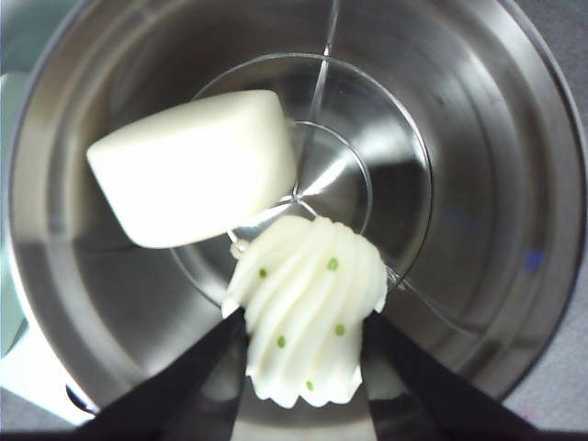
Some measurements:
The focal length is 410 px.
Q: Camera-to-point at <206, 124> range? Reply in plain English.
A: The depth at the point at <206, 124> is 11.2 cm.
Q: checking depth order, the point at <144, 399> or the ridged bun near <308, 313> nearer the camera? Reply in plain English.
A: Measured from the camera, the closer of the point at <144, 399> and the ridged bun near <308, 313> is the point at <144, 399>.
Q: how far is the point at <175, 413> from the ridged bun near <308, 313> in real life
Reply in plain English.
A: From the ridged bun near <308, 313> to the point at <175, 413> it is 4.0 cm.
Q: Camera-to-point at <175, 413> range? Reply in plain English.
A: From the viewpoint of this photo, the point at <175, 413> is 7.1 cm away.
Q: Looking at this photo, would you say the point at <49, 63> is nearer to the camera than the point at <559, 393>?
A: Yes
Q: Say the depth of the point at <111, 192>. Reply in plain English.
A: The depth at the point at <111, 192> is 12.2 cm.
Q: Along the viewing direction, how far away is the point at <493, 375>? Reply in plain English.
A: The photo places the point at <493, 375> at a depth of 12.4 cm.
